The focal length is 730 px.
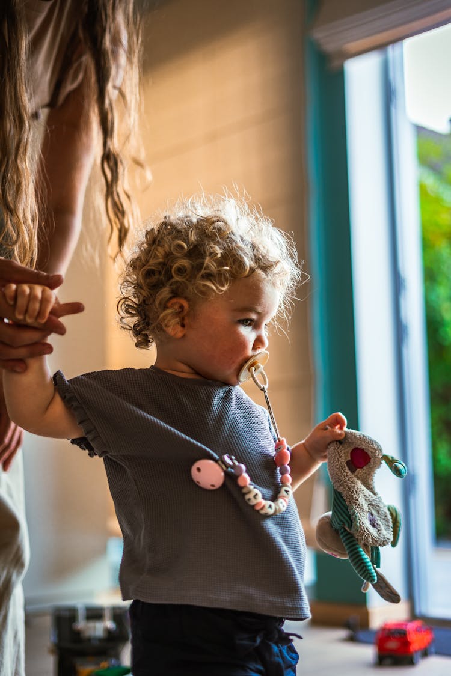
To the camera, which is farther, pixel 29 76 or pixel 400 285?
pixel 400 285

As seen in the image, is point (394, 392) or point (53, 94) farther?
point (394, 392)

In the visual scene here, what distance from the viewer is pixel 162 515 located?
95 cm

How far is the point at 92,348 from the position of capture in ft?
7.91

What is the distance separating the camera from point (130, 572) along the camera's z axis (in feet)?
3.21

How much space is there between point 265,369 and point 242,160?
782mm

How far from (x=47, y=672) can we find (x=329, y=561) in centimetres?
114

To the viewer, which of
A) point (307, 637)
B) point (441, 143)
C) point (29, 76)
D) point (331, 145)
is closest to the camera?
point (29, 76)

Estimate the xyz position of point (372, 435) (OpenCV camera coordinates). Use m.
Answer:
(0.52, 0.35, 2.61)

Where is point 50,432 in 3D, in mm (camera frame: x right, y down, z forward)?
(-222, 120, 931)

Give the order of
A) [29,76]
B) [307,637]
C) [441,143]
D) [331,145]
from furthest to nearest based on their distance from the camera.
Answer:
[441,143], [331,145], [307,637], [29,76]

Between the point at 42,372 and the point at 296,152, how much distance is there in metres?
1.92

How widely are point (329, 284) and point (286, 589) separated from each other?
1901 mm

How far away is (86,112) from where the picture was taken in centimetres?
153

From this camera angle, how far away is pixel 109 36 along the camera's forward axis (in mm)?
1533

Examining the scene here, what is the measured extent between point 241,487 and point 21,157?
776mm

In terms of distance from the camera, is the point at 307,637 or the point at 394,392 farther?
the point at 394,392

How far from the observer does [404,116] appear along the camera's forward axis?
2863 mm

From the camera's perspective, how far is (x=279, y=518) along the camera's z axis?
38.5 inches

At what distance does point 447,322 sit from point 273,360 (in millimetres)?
4544

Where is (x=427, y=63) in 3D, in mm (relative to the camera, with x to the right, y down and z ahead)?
(666, -908, 2428)

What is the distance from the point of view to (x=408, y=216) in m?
2.87

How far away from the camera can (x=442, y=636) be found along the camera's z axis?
92.1 inches
